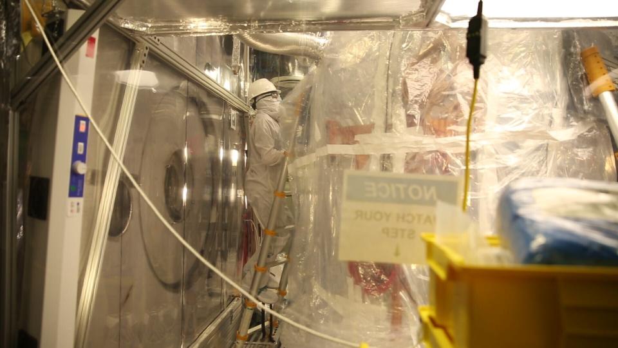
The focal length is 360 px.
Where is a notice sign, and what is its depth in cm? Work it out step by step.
Pixel: (391, 214)
Edge pixels: (339, 241), (460, 179)
Span in pixels = √((460 − 339)² + (241 − 179)²) = 136 px
Actual span ≈ 35.7 cm
Distance = focal length × actual span / span in pixels = 360 × 35.7 / 136 = 94.5 cm
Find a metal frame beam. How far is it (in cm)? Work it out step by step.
Pixel: (189, 70)
Edge pixels: (117, 28), (250, 110)
Span in pixels = √((250 − 117)² + (110 − 28)²) = 156 px
Actual span ≈ 87.8 cm
Distance = focal length × actual span / span in pixels = 360 × 87.8 / 156 = 202.6 cm
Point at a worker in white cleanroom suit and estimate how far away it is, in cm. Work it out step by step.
Pixel: (266, 175)
Edge pixels: (264, 78), (266, 301)
Span in pixels = √((266 − 264)² + (301 − 78)²) = 223 px
Actual span ≈ 158.9 cm
Distance = focal length × actual span / span in pixels = 360 × 158.9 / 223 = 256.5 cm
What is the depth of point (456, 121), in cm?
166.9
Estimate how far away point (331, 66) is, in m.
1.879
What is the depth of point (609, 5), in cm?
141.3
